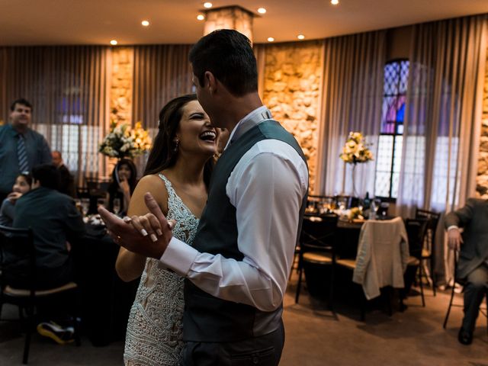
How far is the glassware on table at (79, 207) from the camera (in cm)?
496.5
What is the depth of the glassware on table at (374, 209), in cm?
567.6
